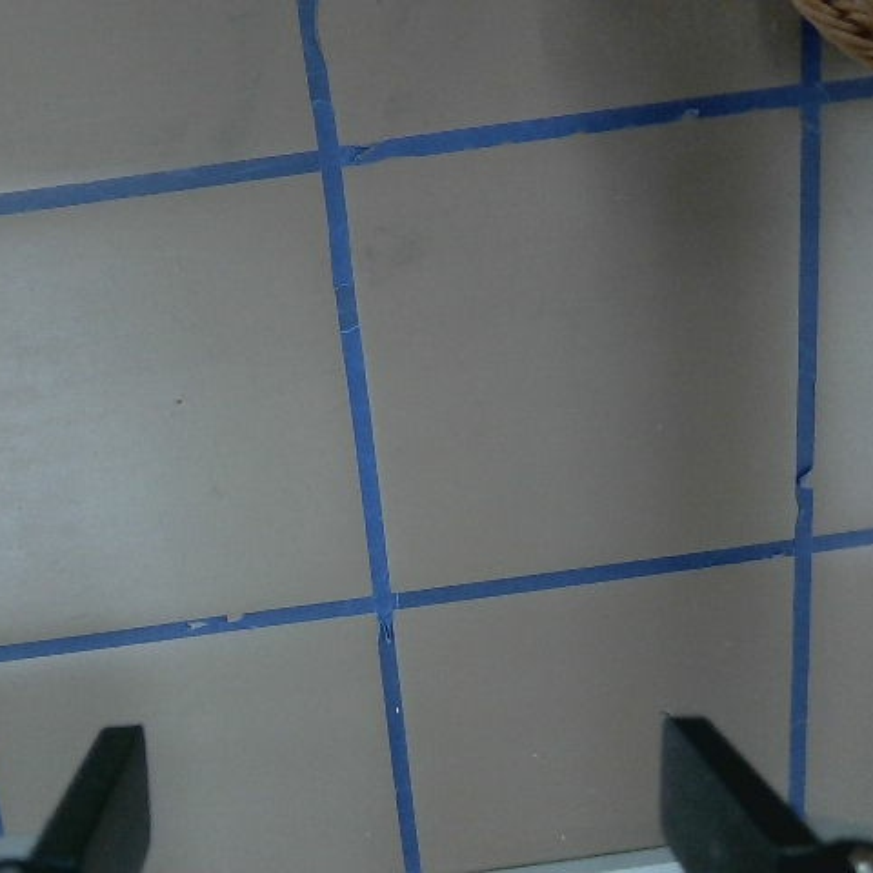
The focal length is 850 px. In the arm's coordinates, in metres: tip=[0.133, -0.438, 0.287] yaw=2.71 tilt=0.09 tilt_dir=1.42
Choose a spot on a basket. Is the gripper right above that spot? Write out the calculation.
Basket: pixel (872, 31)
Going straight down, the gripper lands at: (345, 438)
Gap right in the image ≈ 0.212 m
Gap up in the image ≈ 0.175 m
Image right, in the arm's axes = (cos(yaw), sin(yaw)) = (cos(2.71), sin(2.71)) = (-0.908, 0.418)
Image up, in the arm's axes = (-sin(yaw), cos(yaw)) = (-0.418, -0.908)
Move = gap right * image right + gap up * image up = 0.212 * (-0.908, 0.418) + 0.175 * (-0.418, -0.908) = (-0.266, -0.070) m
New position = tip + move = (0.133, -0.438) + (-0.266, -0.070) = (-0.133, -0.508) m
Length of the move = sqrt((-0.266)^2 + (-0.070)^2) = 0.275 m
Lined up (within 0.02 m)? 0.275 >= 0.02, so no
